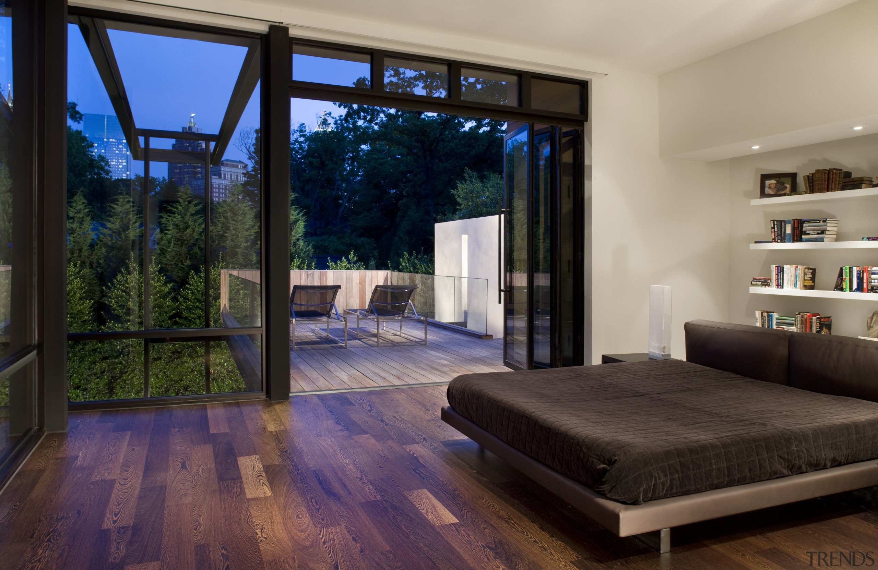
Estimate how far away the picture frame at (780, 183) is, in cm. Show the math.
Endpoints: (760, 185), (797, 183)
Real size ≈ 32.1 cm
Size in the image = √((797 - 760)² + (185 - 183)²) = 37 px
Focal length ≈ 580 px
Distance = focal length · real size / size in the image = 580 · 32.1 / 37 = 503.2 cm
